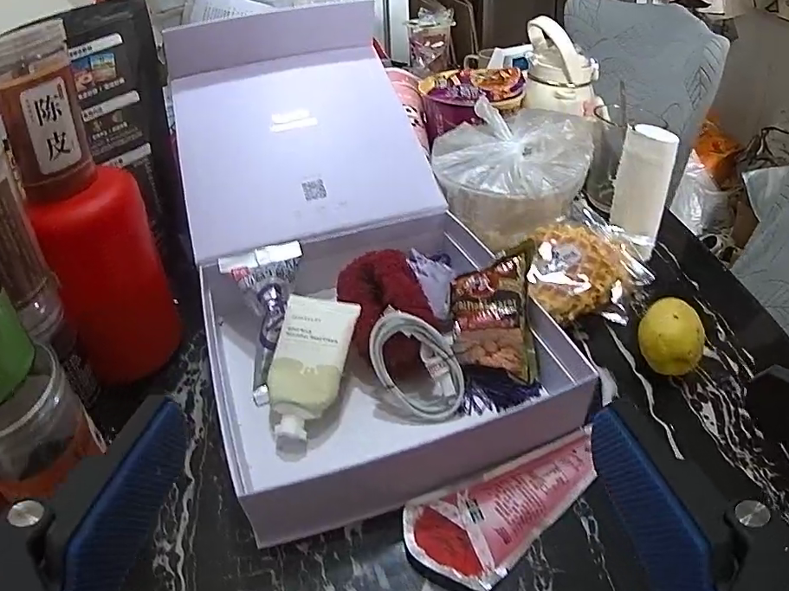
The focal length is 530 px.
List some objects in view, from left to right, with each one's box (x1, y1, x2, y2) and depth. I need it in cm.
- red plastic bottle: [26, 166, 183, 384], 32.0 cm
- lavender gift box: [164, 2, 597, 547], 48.8 cm
- cream tube: [268, 295, 361, 446], 35.6 cm
- white coiled cable: [369, 308, 466, 423], 34.3 cm
- white paper roll: [610, 124, 679, 259], 44.3 cm
- yellow lemon: [637, 297, 705, 376], 34.0 cm

